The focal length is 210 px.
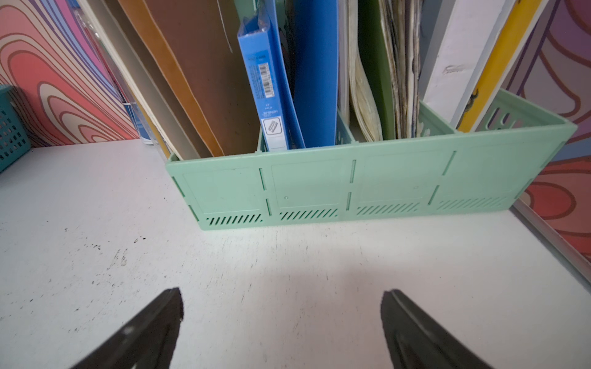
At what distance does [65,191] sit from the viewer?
0.304 metres

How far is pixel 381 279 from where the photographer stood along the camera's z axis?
0.180 m

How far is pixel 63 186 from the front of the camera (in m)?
0.313

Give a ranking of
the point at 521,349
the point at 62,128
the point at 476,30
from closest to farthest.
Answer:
the point at 521,349
the point at 476,30
the point at 62,128

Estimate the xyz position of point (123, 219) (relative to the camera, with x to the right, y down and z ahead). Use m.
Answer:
(-0.203, 0.041, 0.255)

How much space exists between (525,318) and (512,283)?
0.025m

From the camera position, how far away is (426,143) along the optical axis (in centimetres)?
16.4

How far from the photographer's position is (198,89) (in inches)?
6.19

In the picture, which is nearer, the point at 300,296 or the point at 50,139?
the point at 300,296

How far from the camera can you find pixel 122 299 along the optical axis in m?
0.186

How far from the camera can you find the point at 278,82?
0.149 meters

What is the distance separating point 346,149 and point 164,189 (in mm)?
253

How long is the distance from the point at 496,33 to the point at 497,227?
0.539 ft

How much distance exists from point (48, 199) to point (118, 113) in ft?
0.623

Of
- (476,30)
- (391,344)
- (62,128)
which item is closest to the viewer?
(391,344)

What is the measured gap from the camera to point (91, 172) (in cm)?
33.3

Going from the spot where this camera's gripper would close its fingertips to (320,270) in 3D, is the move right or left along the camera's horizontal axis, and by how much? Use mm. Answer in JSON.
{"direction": "right", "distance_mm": 29}

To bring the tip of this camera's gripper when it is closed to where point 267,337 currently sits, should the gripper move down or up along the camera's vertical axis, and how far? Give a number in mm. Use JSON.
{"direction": "down", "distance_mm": 58}

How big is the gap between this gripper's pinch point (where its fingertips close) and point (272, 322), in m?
0.086

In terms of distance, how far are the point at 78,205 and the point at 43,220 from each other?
0.039 m

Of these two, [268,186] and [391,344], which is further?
[268,186]

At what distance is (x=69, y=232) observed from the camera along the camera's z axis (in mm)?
247

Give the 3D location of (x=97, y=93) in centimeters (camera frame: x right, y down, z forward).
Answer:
(-36.3, -16.1, 39.2)

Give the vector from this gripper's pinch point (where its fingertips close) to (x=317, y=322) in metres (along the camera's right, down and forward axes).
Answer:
(0.022, 0.049, 0.066)

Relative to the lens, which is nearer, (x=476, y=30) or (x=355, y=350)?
(x=355, y=350)

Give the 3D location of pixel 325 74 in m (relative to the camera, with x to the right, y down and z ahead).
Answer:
(0.029, -0.078, 0.158)

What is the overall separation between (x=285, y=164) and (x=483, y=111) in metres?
0.198
